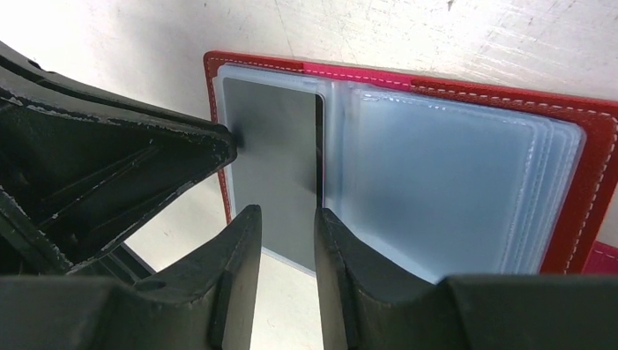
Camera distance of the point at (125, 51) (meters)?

About 0.218 meters.

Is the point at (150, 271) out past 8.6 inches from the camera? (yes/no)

Yes.

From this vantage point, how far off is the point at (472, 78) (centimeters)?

About 11.6 centimeters.

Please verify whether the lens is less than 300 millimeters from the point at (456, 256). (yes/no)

Yes.

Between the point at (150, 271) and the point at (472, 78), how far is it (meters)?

About 0.324 meters.

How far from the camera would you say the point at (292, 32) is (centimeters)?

About 14.6 centimeters.

